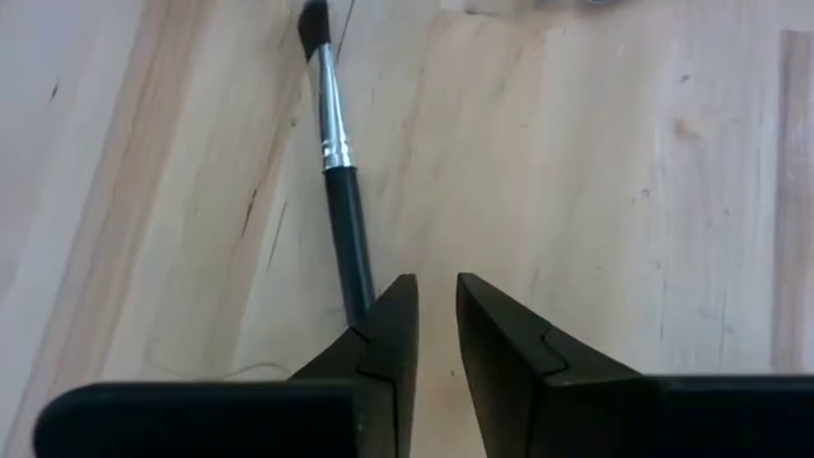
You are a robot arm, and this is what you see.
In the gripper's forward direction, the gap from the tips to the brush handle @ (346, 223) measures 3.7 cm.
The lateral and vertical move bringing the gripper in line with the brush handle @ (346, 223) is 3.0 cm left and 0.8 cm up.
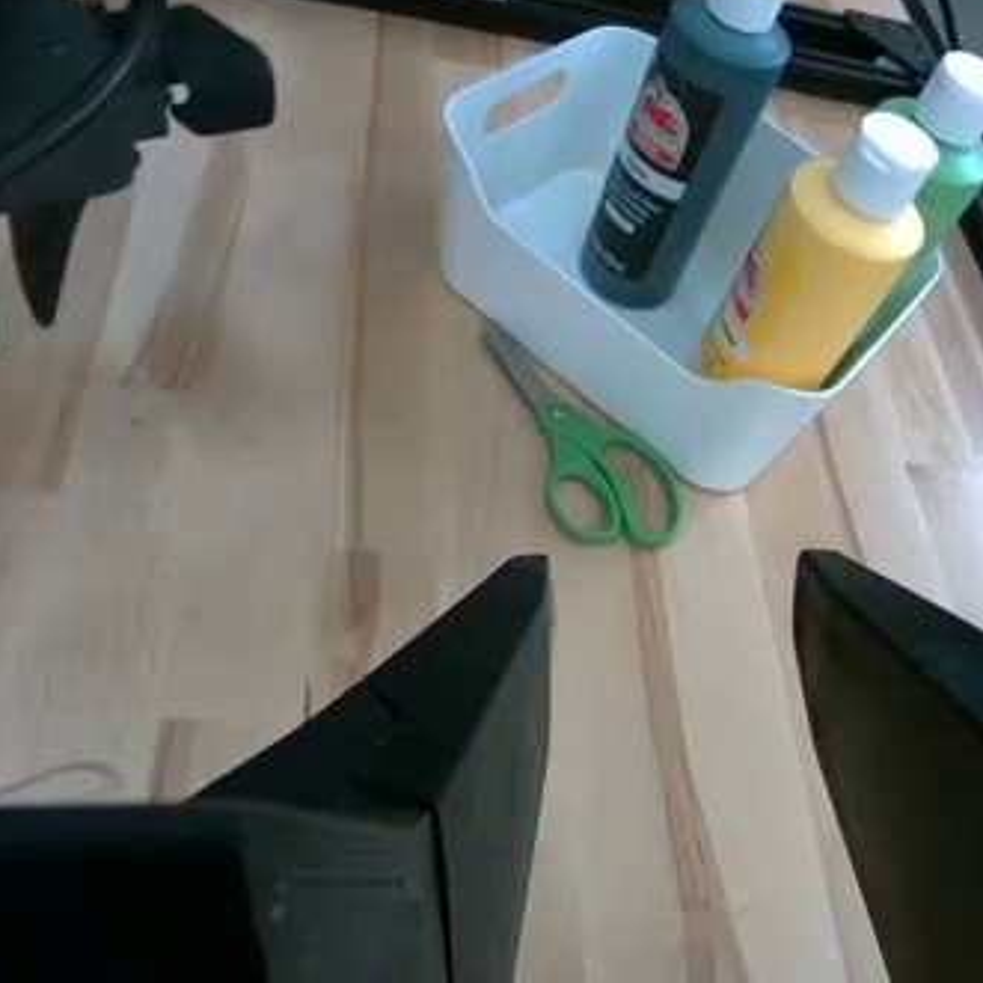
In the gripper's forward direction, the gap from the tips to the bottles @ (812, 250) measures 22.1 cm.
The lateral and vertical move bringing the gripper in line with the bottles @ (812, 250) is 5.8 cm right and 0.5 cm up.
